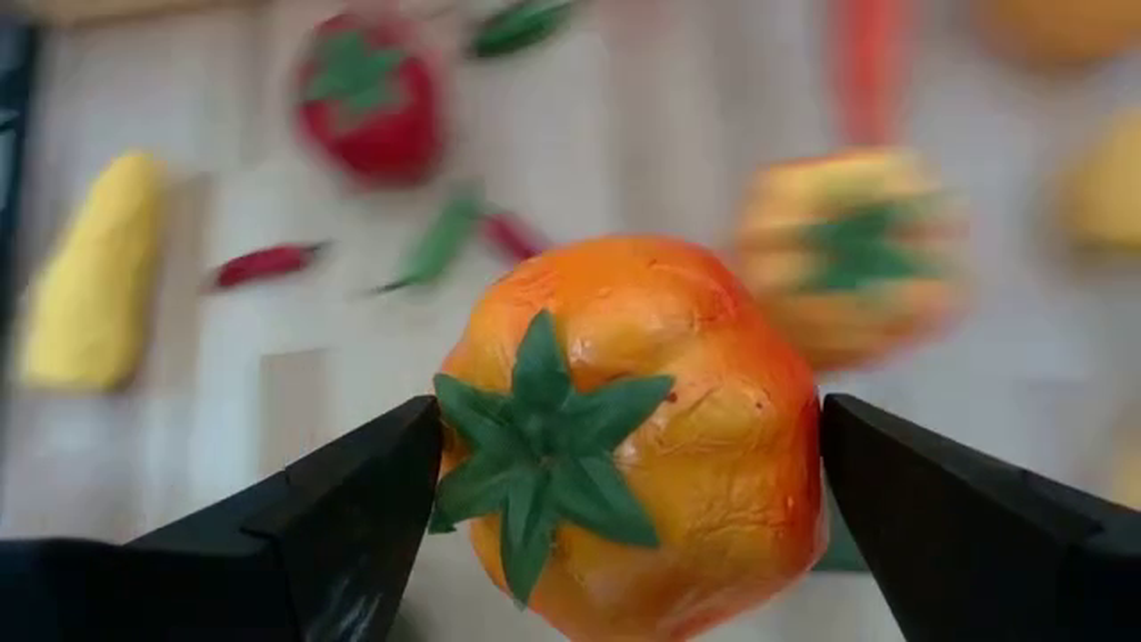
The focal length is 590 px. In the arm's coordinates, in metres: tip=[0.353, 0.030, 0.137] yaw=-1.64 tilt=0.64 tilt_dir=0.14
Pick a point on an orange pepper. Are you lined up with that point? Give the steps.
Orange pepper: pixel (624, 448)
Where the gripper would land if lowered straight down: (634, 423)
Offset right in the image: about -0.001 m
Offset up in the image: about -0.006 m
Image right, in the arm's axes = (cos(yaw), sin(yaw)) = (cos(-1.64), sin(-1.64)) = (-0.069, -0.998)
Image up, in the arm's axes = (-sin(yaw), cos(yaw)) = (0.998, -0.069)
Move = offset right * image right + offset up * image up = -0.001 * (-0.069, -0.998) + (-0.006) * (0.998, -0.069) = (-0.006, 0.001) m
New position = tip + move = (0.353, 0.030) + (-0.006, 0.001) = (0.347, 0.031) m
Distance to move = sqrt((-0.006)^2 + 0.001^2) = 0.006 m
Lined up (within 0.02 m)? 0.006 < 0.02, so yes
